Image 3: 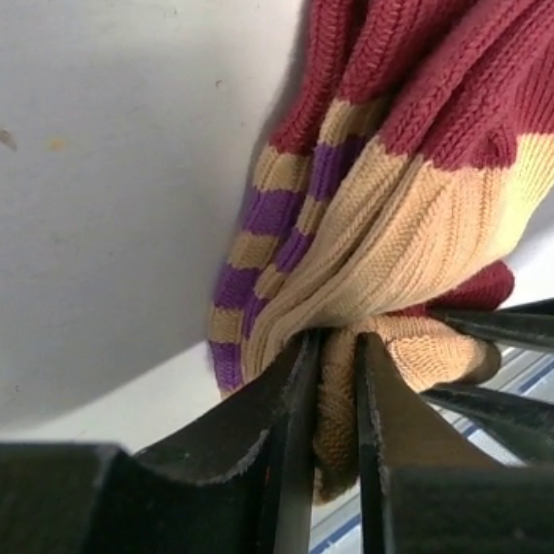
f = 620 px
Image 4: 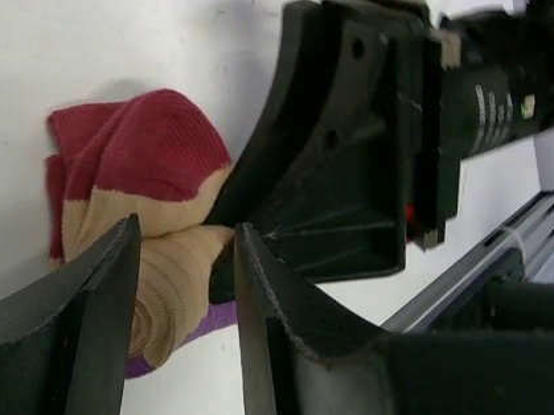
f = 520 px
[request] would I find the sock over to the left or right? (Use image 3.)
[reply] right
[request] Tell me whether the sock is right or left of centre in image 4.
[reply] left
